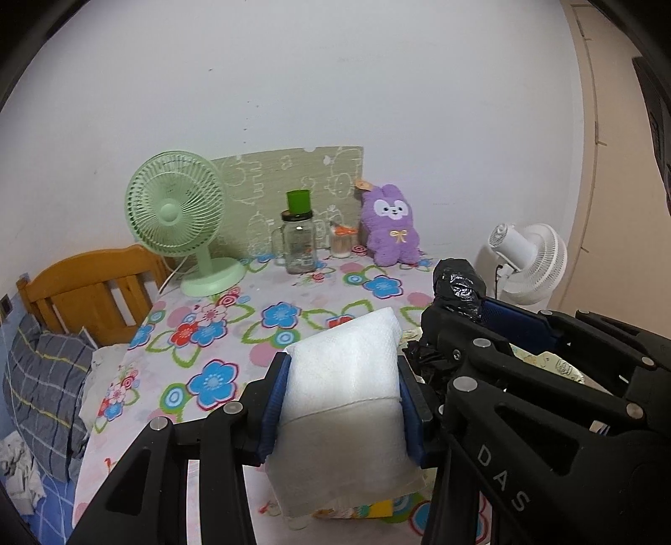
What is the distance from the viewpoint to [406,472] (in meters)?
0.072

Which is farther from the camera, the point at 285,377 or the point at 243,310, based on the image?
the point at 243,310

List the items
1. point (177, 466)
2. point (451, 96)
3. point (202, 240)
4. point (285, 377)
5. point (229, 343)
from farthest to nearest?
1. point (451, 96)
2. point (202, 240)
3. point (229, 343)
4. point (285, 377)
5. point (177, 466)

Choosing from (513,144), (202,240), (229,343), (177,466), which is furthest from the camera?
(513,144)

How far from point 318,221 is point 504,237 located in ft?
1.771

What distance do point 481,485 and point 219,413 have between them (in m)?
0.075

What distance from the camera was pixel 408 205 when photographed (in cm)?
63.0

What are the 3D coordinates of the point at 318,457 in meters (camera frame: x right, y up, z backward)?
(-0.007, -0.056, -0.076)

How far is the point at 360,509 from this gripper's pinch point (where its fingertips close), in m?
0.165

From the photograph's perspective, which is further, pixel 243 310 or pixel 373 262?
pixel 373 262

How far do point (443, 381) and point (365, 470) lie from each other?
2.10 inches

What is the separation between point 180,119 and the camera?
448mm

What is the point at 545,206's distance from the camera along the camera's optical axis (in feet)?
2.537

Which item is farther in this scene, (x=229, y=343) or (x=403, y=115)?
(x=403, y=115)

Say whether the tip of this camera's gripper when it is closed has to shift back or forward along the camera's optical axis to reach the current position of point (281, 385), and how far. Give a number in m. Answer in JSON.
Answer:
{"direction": "back", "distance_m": 0.039}

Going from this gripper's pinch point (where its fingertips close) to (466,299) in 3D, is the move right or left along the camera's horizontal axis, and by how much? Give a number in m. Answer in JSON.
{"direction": "right", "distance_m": 0.064}

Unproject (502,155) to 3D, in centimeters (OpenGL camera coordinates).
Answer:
(55.2, 46.1, -64.8)

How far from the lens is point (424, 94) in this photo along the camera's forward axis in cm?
52.7

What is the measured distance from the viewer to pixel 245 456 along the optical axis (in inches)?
2.42

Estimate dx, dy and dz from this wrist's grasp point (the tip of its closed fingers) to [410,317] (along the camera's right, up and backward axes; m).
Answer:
(0.128, -0.008, -0.314)

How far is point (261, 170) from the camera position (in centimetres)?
57.7

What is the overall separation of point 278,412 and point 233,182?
25.11 inches

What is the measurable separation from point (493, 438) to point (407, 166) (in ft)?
2.379

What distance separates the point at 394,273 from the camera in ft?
1.914

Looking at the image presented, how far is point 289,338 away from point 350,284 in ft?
0.640

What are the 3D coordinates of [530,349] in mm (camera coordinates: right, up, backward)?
(91, -26, -95)

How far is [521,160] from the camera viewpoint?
0.662 m
